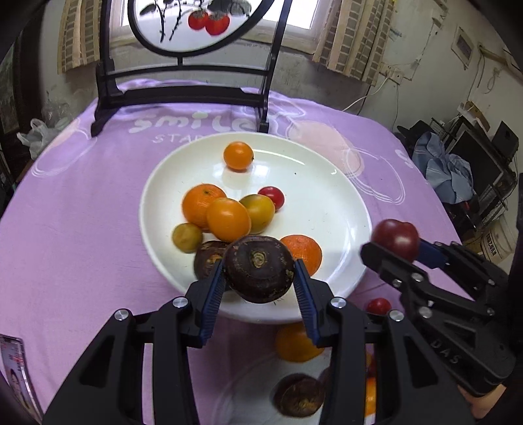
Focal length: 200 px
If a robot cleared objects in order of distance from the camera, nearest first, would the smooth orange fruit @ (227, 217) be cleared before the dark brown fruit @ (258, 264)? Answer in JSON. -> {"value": "no"}
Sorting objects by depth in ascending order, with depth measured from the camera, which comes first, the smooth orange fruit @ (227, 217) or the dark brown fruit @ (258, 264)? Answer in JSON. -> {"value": "the dark brown fruit"}
